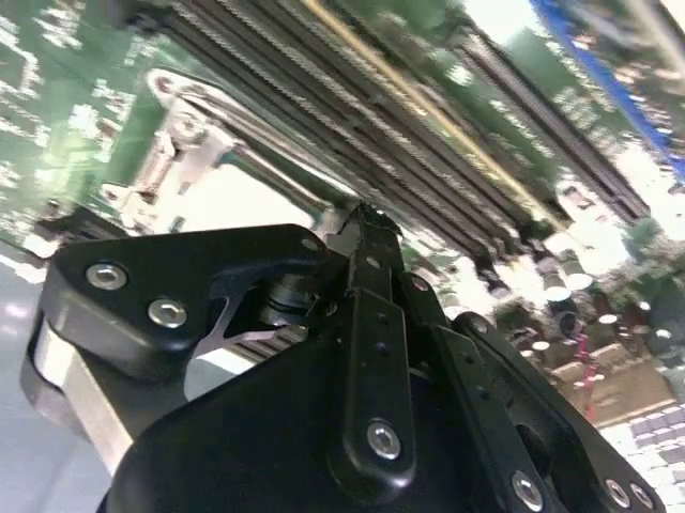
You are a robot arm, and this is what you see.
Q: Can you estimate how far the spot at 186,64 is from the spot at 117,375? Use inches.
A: 4.0
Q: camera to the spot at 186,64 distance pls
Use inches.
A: 5.1
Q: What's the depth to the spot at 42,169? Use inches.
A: 6.4
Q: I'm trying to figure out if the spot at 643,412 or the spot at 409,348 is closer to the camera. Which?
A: spot at 409,348
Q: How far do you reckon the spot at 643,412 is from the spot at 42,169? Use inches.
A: 10.0
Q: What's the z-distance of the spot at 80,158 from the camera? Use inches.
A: 6.2
